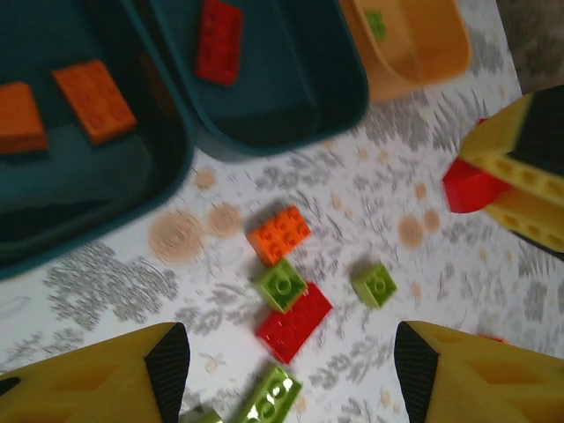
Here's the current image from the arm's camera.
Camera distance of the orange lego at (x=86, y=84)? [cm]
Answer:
23.5 centimetres
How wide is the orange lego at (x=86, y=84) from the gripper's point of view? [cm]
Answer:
3.3 centimetres
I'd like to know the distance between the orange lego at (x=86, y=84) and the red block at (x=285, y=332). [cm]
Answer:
23.5 centimetres
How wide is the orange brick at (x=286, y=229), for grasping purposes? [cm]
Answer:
3.1 centimetres
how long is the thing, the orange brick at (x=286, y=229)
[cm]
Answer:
5.1 centimetres
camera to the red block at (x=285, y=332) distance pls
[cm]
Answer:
27.7 centimetres
